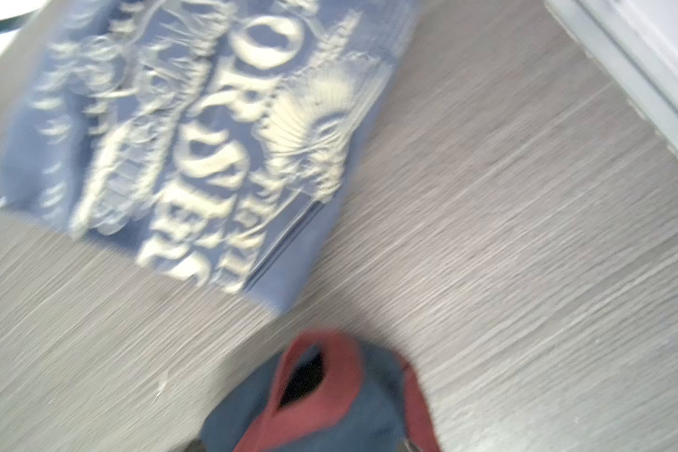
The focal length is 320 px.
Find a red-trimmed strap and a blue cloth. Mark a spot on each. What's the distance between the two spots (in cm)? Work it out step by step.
Red-trimmed strap: pixel (417, 419), depth ≈ 18.4 cm
Blue cloth: pixel (192, 122), depth ≈ 18.2 cm
Offset across the image ≈ 20.8 cm
Depth offset = 18.4 - 18.2 = 0.2 cm
Straight-line distance = sqrt(offset across the image^2 + depth offset^2) = sqrt(20.8^2 + 0.2^2) = 20.8 cm
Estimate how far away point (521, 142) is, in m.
0.179
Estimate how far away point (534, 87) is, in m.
0.179
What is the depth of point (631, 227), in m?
0.166
